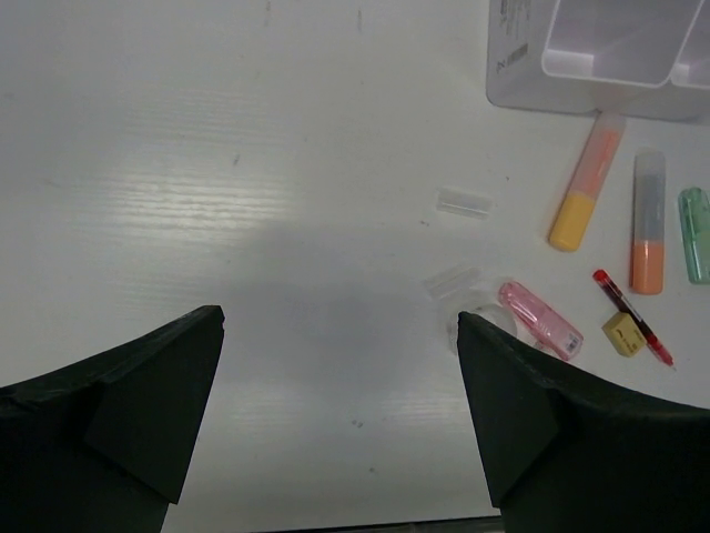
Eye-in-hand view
Along where the gripper points, the separation between its tips and the orange highlighter at [605, 138] is twenty-two centimetres.
Along where the gripper points, the separation between its tips and the green highlighter at [693, 204] is twenty centimetres.
Measured left/right from the fingertips, the orange highlighter at [605, 138] sits twenty centimetres to the right.
